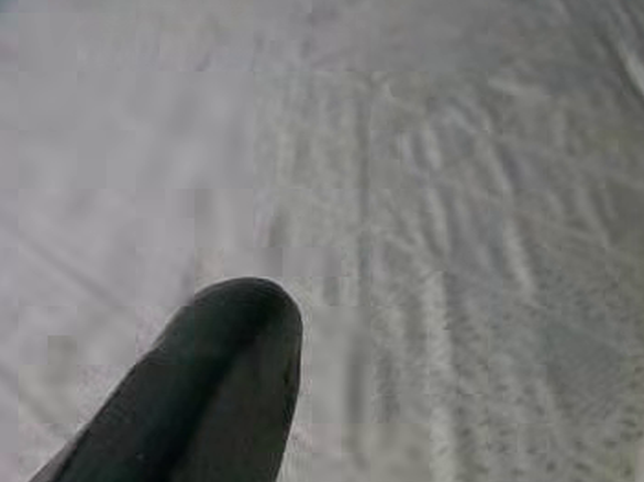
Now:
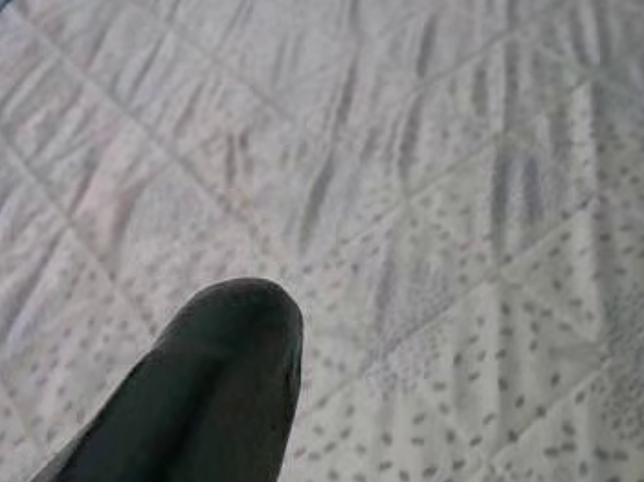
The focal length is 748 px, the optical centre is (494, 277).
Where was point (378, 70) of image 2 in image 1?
[226, 264]
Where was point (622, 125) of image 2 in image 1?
[475, 314]
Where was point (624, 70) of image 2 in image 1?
[474, 257]
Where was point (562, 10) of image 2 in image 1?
[411, 198]
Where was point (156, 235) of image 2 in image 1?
out of view
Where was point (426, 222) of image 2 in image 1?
hidden
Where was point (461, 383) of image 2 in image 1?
out of view
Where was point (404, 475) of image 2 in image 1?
out of view
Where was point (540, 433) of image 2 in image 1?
out of view
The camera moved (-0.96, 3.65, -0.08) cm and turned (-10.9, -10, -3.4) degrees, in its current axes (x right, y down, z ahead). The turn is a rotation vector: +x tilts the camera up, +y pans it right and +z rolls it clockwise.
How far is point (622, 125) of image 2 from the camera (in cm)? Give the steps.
In image 1: (475, 314)
Lens distortion: small
Without the rotation = (475, 314) rotated by (10.9, 10, 3.4) degrees = (609, 173)
Disparity in y = 173 - 125 = 48 px
Pixels from centre = 173 - 277 = -104 px
Depth = (focal length × move down - pixels from centre × move ahead) / disparity = (748 × 3.65 - (-104) × (-0.08)) / 48 = (2730.2 - 8.32) / 48 = 2721.88 / 48 = 56.7 cm
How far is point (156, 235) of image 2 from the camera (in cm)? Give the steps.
In image 1: out of view, so can't triangulate
Depth ≈ 55.9 cm
